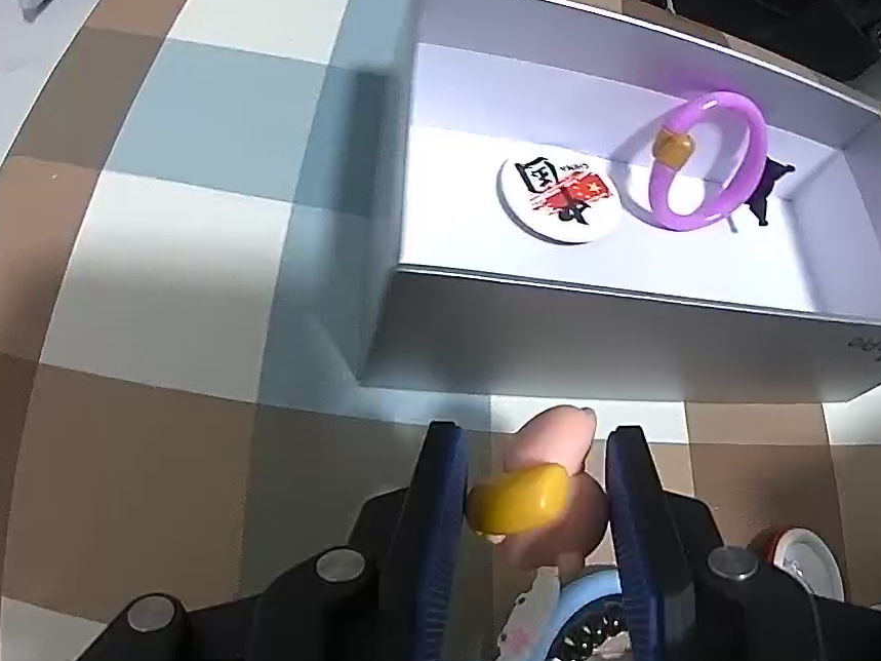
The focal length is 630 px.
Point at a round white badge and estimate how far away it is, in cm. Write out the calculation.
Pixel: (560, 198)
Opposite edges: (497, 192), (622, 209)
Size in pixels = sqrt((622 - 497)^2 + (209 - 192)^2) = 126 px
Actual size: about 4.4 cm
Depth = focal length * actual size / size in pixels = 630 * 4.4 / 126 = 22.0 cm
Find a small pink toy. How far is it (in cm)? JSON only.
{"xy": [560, 485], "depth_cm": 10.5}
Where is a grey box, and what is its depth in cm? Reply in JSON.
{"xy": [637, 347], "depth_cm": 14.9}
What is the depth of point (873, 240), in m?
0.214
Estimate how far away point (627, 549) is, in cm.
9.1
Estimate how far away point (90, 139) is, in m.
0.160
